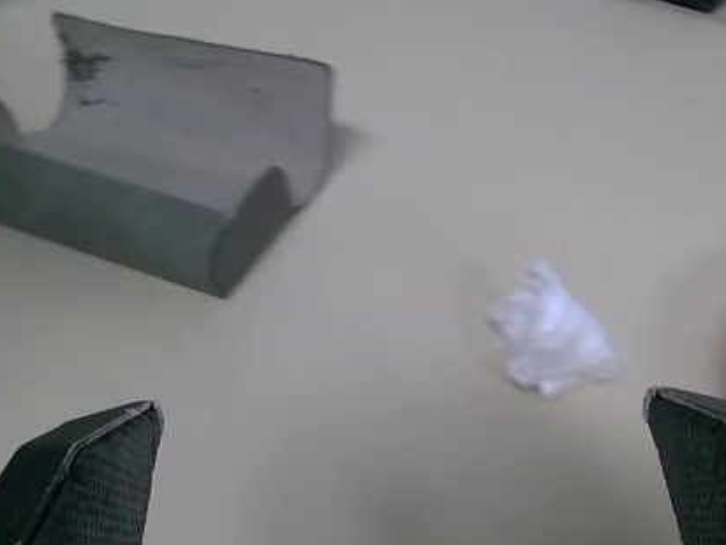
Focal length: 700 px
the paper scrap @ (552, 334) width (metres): 0.034
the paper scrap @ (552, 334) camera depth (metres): 0.217
